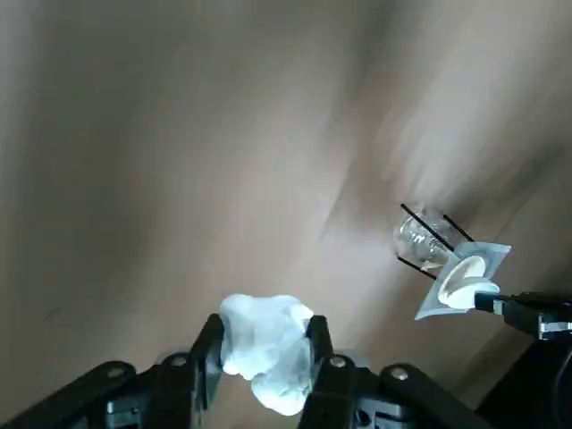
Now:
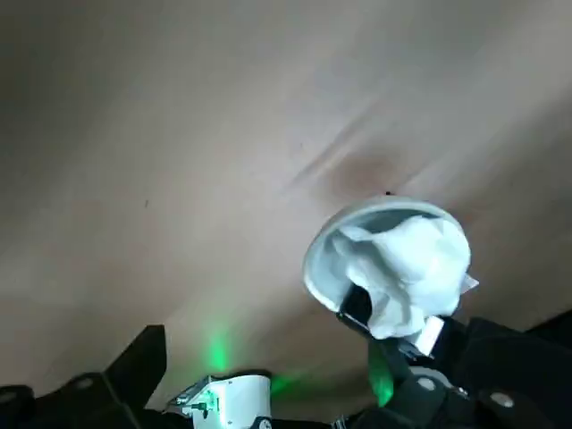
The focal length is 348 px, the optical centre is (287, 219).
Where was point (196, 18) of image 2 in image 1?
[212, 156]
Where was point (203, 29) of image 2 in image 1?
[219, 160]
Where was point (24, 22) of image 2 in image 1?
[112, 211]
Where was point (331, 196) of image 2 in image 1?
[358, 226]
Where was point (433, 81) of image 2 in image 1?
[396, 112]
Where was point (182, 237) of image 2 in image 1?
hidden
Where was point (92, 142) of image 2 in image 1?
[172, 266]
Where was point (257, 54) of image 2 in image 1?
[261, 157]
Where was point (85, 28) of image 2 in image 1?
[147, 196]
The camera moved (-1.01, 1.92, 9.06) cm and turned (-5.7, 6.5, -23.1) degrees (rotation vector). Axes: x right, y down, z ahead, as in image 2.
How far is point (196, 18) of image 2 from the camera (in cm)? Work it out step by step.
Match in image 1: (212, 156)
Lens distortion: small
Without the rotation = (212, 156) rotated by (5.7, -6.5, 23.1) degrees = (208, 84)
Disparity in y = 84 - 18 = 66 px
Pixels from centre = 84 - 219 = -135 px
Depth = (focal length × move down - pixels from centre × move ahead) / disparity = (348 × 1.92 - (-135) × 9.06) / 66 = (668.16 - (-1223.1)) / 66 = 1891.26 / 66 = 28.7 cm
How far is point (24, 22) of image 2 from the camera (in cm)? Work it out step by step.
Match in image 1: (112, 211)
Lens distortion: small
Without the rotation = (112, 211) rotated by (5.7, -6.5, 23.1) degrees = (83, 93)
Disparity in y = 93 - 22 = 71 px
Pixels from centre = 93 - 219 = -126 px
Depth = (focal length × move down - pixels from centre × move ahead) / disparity = (348 × 1.92 - (-126) × 9.06) / 71 = (668.16 - (-1141.56)) / 71 = 1809.72 / 71 = 25.5 cm
